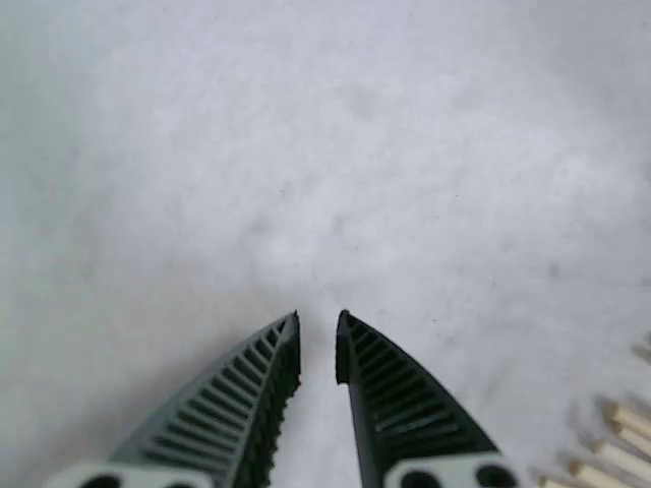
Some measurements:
<question>The spot at (172, 60) and the spot at (112, 299): which of them is farther from the lens?</question>
<answer>That's the spot at (172, 60).</answer>
<question>The spot at (616, 225) and the spot at (89, 312): which of them is farther from the lens?</question>
<answer>That's the spot at (616, 225).</answer>
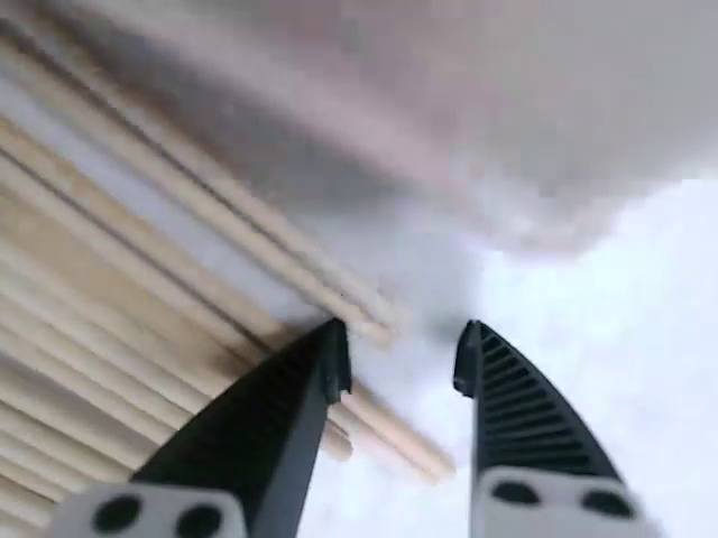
<question>The spot at (65, 196) and the spot at (387, 478): which of them is farther from the lens?</question>
<answer>That's the spot at (387, 478).</answer>
<question>The spot at (380, 407) and the spot at (81, 189): which of them is farther from the lens?</question>
<answer>That's the spot at (380, 407).</answer>
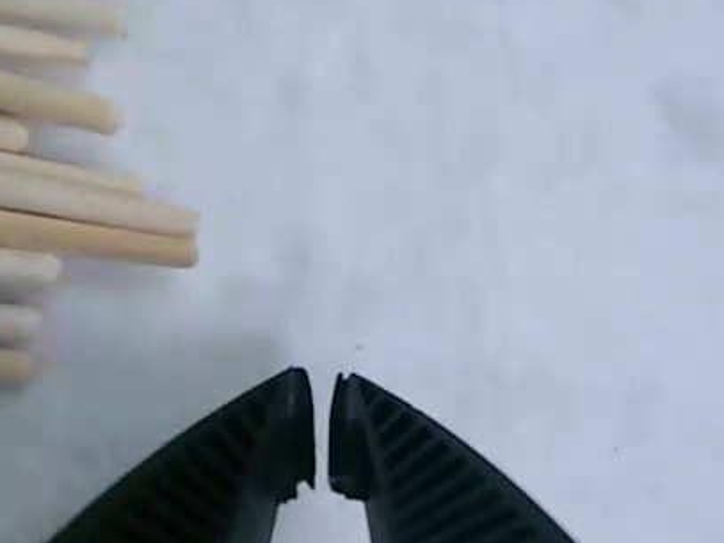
<question>The spot at (16, 264) and the spot at (530, 323): which of them is farther from the lens?</question>
<answer>That's the spot at (530, 323).</answer>
<question>The spot at (153, 339) and the spot at (653, 275): which of them is farther from the lens?</question>
<answer>That's the spot at (653, 275).</answer>
